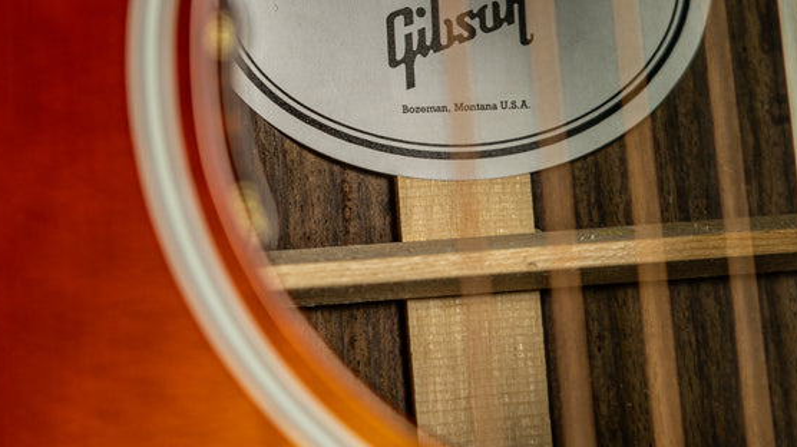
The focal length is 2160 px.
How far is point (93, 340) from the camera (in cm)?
25.6
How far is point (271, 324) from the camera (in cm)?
25.9
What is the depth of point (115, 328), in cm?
25.6
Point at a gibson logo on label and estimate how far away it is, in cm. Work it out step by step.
Position in the image: (449, 29)
Edge pixels: (387, 45), (525, 10)
Span in pixels = √((525 − 387)² + (45 − 10)²) = 142 px
Physical span ≈ 2.2 cm
Distance from the camera = focal length × physical span ÷ span in pixels = 2160 × 2.2 ÷ 142 = 33.5 cm
